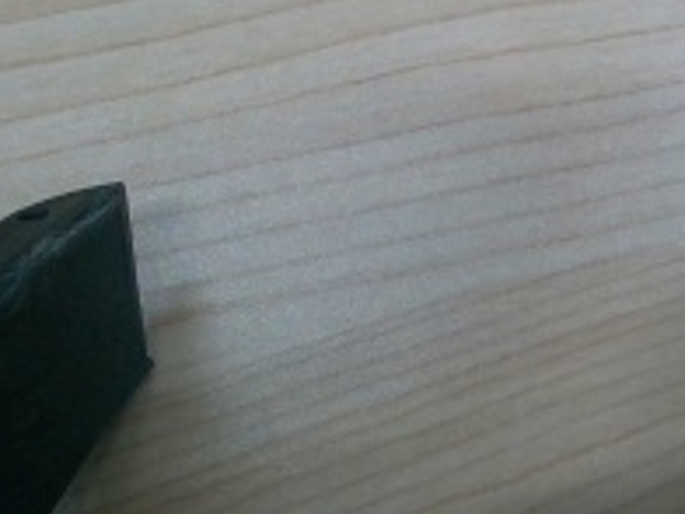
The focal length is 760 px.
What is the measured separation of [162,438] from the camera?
114 mm

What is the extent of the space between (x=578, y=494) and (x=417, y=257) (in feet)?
0.14

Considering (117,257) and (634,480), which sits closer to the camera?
(117,257)

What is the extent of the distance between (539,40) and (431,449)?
70 mm

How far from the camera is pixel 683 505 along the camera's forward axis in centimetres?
10.8

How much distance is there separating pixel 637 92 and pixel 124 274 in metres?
0.09

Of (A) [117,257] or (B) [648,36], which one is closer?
(A) [117,257]

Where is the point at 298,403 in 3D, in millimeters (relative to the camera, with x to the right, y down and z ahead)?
(-6, 21, 114)

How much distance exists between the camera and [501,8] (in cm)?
12.7

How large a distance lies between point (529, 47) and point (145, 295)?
0.243 ft

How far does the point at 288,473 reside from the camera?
11.2cm

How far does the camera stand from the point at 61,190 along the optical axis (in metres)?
0.12

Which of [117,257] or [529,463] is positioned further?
[529,463]

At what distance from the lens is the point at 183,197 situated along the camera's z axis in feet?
0.40

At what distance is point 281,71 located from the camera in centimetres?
12.6

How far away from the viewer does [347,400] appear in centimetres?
11.4

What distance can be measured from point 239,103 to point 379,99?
0.075ft

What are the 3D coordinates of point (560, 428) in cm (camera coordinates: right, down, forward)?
(3.2, 2.5, 11.1)

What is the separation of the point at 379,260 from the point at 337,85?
3.0cm

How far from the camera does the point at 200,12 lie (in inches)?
5.10

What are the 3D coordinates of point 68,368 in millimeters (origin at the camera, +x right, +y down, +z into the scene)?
(-27, 11, 81)
